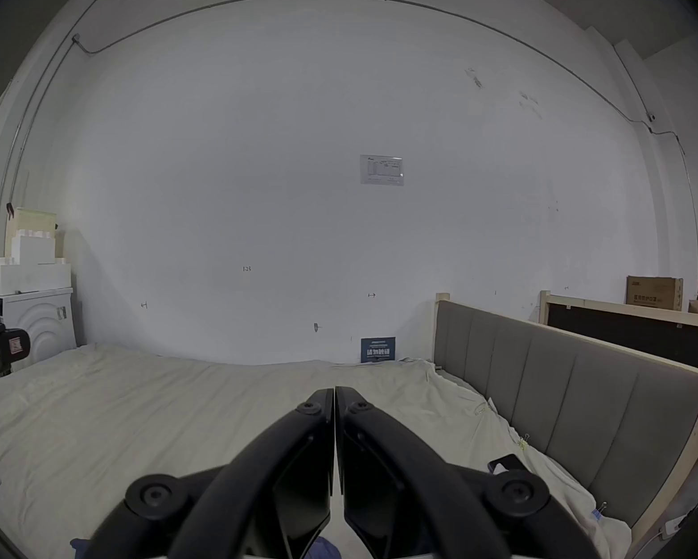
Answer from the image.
> I want the one farther from the camera, the spot at pixel (353,318) or the spot at pixel (536,430).
spot at pixel (353,318)
> Camera distance of the spot at pixel (210,445), in cm? Just the number.
49.1
> How much distance separates the camera from the spot at pixel (413,288), in cm? Just the number.
124.5
> Report the depth value at the spot at pixel (171,365). In cm, please. Just the number.
95.3
